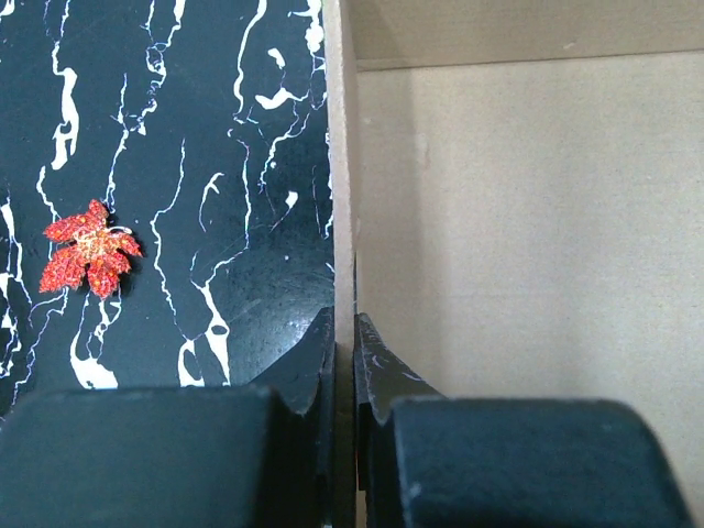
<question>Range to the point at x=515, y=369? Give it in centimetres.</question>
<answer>That's 16.8 centimetres.</answer>
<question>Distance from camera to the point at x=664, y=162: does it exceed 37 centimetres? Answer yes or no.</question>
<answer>No.</answer>
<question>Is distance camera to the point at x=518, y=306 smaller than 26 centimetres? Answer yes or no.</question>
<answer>Yes.</answer>
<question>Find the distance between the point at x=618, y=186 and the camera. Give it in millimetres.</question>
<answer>It's roughly 166 millimetres from the lens.</answer>
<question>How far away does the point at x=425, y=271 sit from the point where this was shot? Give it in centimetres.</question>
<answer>I'd estimate 17.3 centimetres.</answer>
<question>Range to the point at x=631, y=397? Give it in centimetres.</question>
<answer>Roughly 16.0 centimetres from the viewpoint.</answer>
